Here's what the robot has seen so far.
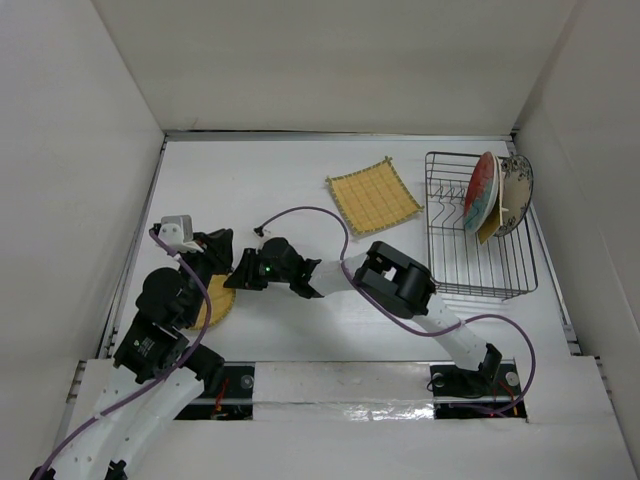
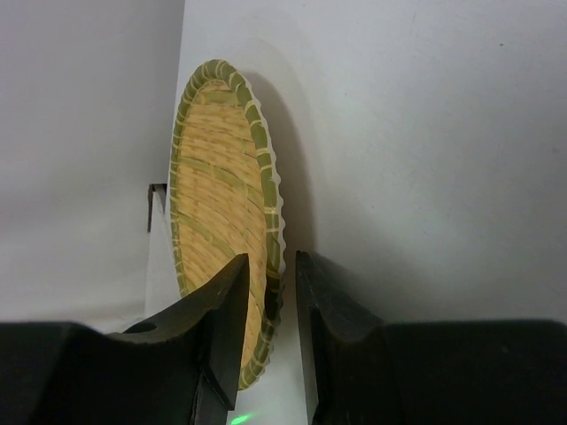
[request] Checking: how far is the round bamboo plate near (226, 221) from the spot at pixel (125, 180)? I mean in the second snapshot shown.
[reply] 32.1cm
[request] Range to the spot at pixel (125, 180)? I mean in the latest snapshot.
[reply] 45.6cm
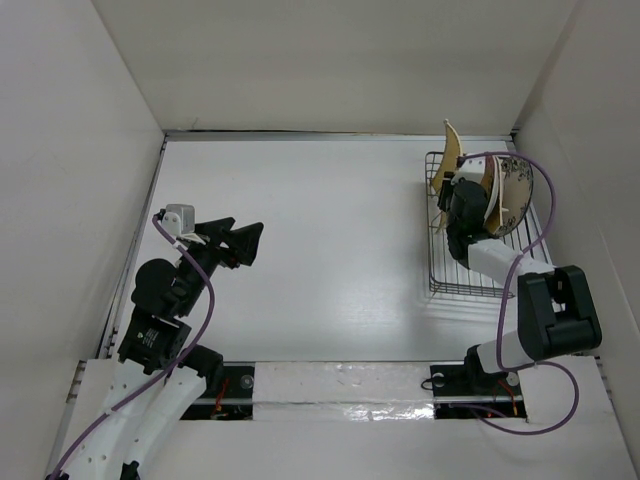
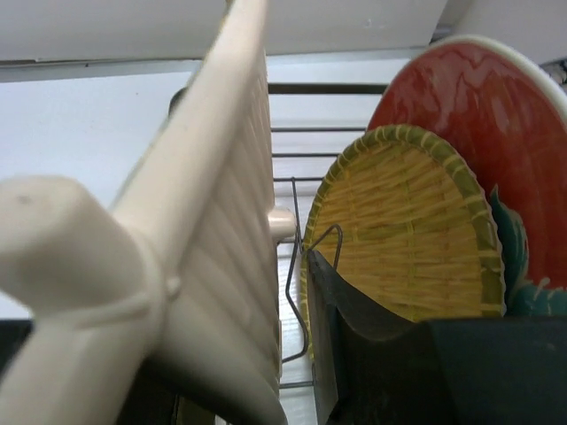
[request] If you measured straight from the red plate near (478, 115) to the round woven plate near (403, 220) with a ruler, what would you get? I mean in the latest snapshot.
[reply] 7.1cm
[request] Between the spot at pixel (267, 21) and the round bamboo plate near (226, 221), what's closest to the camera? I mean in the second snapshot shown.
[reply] The spot at pixel (267, 21)
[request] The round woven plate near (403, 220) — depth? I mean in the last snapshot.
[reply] 19.3cm
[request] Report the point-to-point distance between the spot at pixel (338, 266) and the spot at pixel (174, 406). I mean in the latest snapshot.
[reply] 18.0cm
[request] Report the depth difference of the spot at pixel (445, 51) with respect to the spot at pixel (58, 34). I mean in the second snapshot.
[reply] -23.8cm
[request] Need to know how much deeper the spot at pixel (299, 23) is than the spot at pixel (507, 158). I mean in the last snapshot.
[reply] 30.6cm
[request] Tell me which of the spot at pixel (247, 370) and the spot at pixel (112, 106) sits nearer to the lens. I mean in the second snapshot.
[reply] The spot at pixel (247, 370)
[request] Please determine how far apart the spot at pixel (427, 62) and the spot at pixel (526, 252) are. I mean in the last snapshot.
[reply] 10.1cm
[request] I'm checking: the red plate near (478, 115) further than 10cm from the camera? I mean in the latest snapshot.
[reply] Yes
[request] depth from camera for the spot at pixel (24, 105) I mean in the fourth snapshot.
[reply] 35.9cm
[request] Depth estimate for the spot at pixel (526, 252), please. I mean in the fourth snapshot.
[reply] 12.1cm
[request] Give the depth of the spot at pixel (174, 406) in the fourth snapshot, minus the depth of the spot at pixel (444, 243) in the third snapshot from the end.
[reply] -2.1cm
